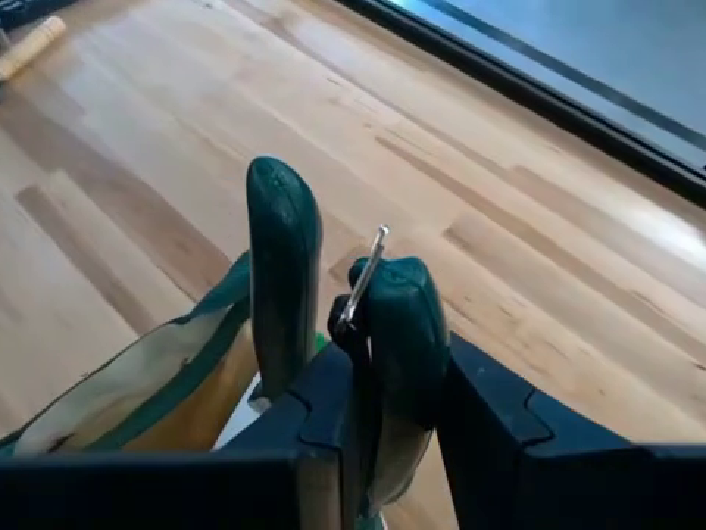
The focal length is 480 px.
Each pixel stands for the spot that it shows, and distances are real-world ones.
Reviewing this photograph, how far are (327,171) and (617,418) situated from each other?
30.2 cm

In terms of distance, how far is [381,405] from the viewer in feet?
0.29

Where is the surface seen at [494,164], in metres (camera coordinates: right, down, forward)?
(0.133, -0.095, 0.446)

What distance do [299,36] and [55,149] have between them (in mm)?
281

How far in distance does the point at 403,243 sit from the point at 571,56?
2003 mm

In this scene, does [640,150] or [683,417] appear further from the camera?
[640,150]

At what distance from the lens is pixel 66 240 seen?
390 millimetres

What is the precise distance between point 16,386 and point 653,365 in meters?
0.46

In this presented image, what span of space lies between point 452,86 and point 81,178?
1.222 ft

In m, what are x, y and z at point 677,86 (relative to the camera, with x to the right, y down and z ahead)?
(1.325, -0.730, 1.911)

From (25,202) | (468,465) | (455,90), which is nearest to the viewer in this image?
(468,465)

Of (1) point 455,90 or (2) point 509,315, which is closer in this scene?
(2) point 509,315

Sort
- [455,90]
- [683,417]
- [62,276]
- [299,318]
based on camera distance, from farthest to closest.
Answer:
[455,90], [62,276], [683,417], [299,318]

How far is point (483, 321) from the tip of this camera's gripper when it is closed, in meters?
0.27

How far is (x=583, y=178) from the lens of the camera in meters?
0.44

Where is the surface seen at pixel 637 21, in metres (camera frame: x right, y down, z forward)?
(1.288, -1.102, 2.118)

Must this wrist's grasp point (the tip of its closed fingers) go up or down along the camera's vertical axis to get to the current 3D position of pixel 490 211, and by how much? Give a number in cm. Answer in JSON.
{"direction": "up", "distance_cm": 6.6}

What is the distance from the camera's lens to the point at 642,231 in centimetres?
40.9

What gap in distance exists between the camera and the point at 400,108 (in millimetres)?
481

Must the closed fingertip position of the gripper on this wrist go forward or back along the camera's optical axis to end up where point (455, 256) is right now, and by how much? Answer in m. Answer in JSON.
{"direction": "forward", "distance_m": 0.282}

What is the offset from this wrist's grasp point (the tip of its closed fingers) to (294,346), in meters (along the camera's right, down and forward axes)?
(-0.025, 0.000, -0.001)

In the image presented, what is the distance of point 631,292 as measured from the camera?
0.38 meters

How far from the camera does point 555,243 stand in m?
0.40

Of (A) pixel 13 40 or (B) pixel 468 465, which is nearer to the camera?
(B) pixel 468 465

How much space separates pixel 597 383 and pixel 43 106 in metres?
0.56

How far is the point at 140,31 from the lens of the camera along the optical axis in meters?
0.53

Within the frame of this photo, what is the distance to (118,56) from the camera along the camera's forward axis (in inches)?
20.06
